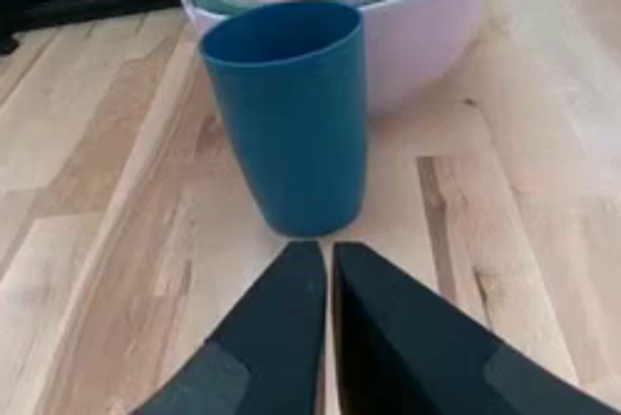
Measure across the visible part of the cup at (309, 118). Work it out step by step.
True size ≈ 6.7 cm
Opposite edges: (225, 123), (367, 116)
Apparent size = √((367 - 225)² + (123 - 116)²) = 142 px
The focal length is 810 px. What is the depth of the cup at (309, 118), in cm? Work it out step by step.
Distance = focal length · true size / apparent size = 810 · 6.7 / 142 = 38.2 cm
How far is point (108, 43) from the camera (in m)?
0.723
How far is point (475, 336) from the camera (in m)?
0.075
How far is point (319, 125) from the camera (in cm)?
36.7
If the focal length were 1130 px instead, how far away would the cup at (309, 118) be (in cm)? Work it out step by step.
Distance = focal length · true size / apparent size = 1130 · 6.7 / 142 = 53.3 cm
